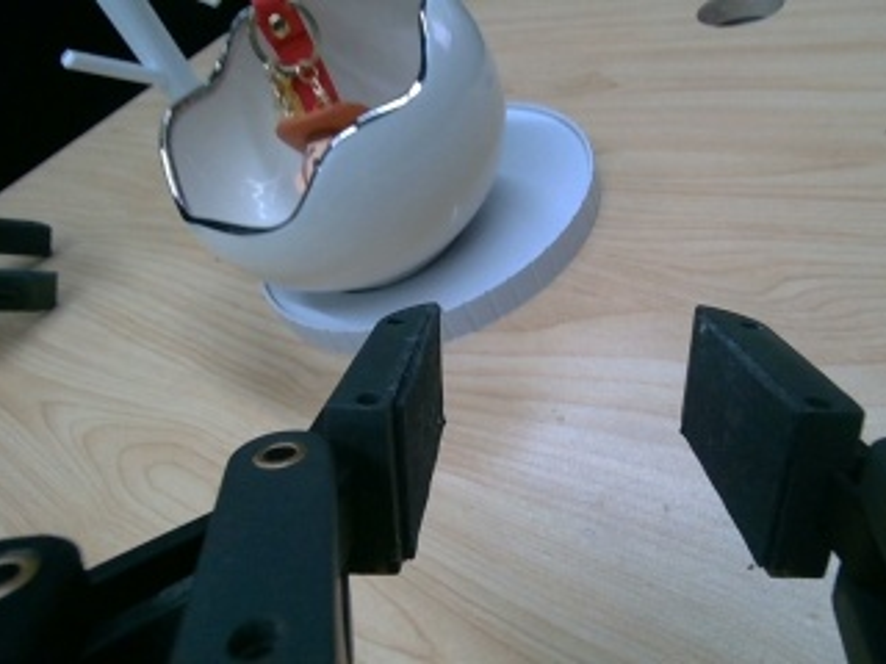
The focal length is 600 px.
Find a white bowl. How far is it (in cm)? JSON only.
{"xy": [344, 236], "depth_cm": 19.9}
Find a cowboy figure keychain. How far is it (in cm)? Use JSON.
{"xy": [317, 114], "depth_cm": 23.5}
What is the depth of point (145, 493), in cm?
23.1
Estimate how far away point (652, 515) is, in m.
0.170
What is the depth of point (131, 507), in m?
0.228
